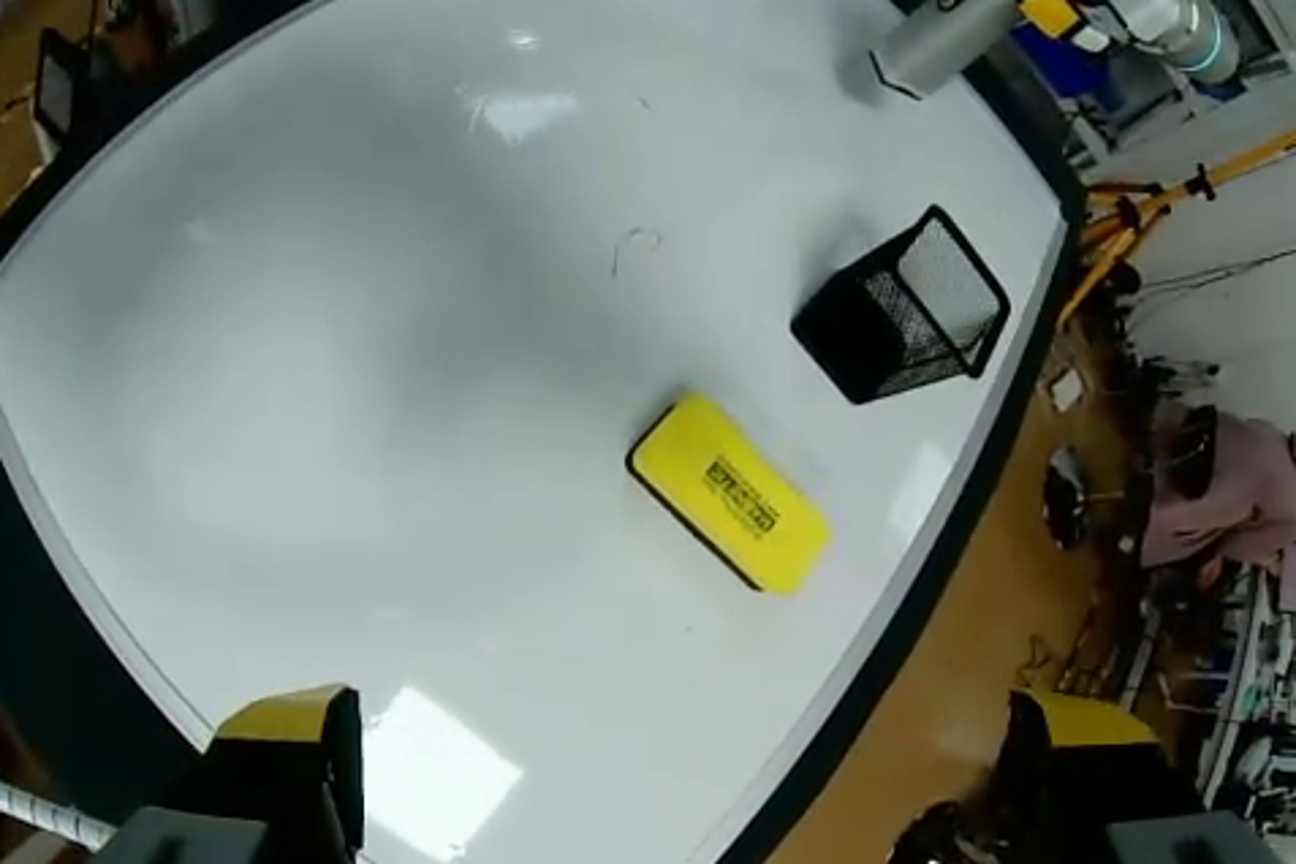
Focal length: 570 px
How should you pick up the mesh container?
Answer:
Grip it gently without crushing the mesh.
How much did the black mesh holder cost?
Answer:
I can't tell its price from the photo.
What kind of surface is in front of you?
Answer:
It's a glossy white surface with a dark outer edge.
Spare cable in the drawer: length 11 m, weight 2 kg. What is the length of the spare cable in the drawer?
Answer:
11 m
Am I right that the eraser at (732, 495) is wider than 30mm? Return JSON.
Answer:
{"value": true}
